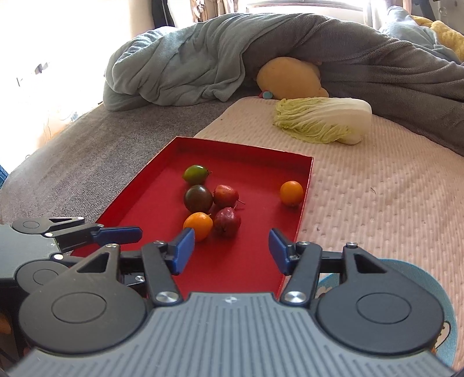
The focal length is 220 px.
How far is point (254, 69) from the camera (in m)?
0.545
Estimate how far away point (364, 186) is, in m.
0.280
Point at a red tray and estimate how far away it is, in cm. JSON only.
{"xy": [239, 263], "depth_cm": 22.8}
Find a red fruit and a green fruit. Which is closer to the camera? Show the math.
Red fruit: pixel (228, 221), depth ≈ 24.1 cm
Green fruit: pixel (195, 174), depth ≈ 31.5 cm
Compare the depths: 24.1 < 31.5
Closer to the camera: red fruit
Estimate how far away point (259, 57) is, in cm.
51.6
